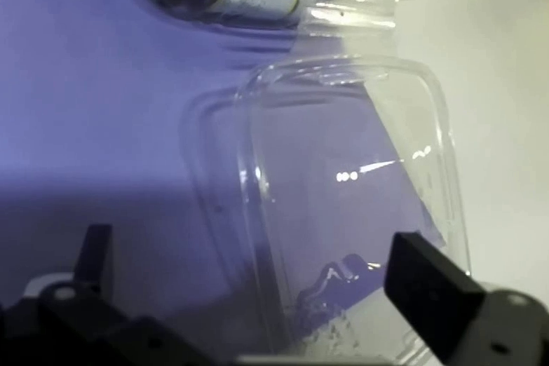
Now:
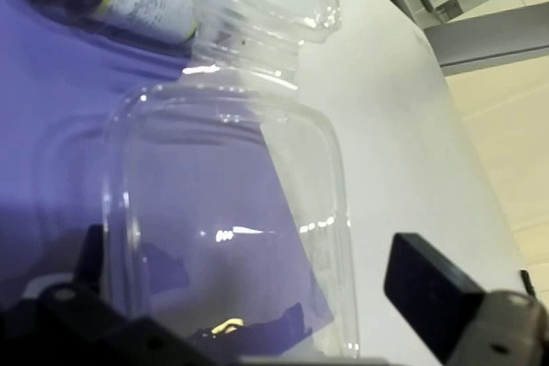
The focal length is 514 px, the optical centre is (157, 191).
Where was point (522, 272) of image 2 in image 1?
out of view
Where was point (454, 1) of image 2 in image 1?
out of view
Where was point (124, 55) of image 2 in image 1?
[236, 35]
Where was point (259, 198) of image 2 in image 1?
[365, 143]
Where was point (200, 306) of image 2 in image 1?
[324, 240]
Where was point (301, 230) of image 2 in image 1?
[406, 167]
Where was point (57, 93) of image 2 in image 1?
[192, 80]
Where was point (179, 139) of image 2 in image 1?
[290, 102]
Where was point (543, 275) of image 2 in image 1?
out of view
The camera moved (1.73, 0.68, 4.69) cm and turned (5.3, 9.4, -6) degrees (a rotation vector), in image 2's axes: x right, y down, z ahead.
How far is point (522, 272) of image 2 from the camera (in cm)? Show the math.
Match in image 1: out of view, so can't triangulate
Depth by eye ≈ 75.9 cm
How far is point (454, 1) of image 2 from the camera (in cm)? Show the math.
Match in image 1: out of view, so can't triangulate
Depth by eye ≈ 463.0 cm
